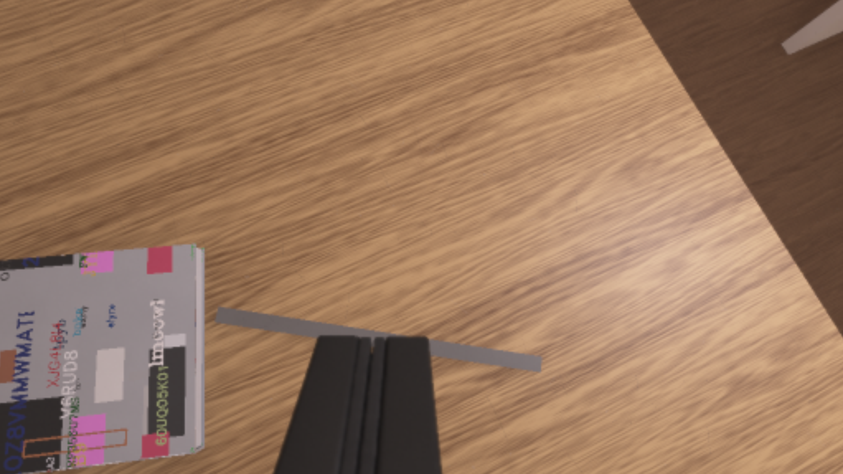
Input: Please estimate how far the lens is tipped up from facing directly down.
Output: Roughly 13 degrees
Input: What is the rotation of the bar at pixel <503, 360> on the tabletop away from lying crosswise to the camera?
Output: Roughly 8 degrees
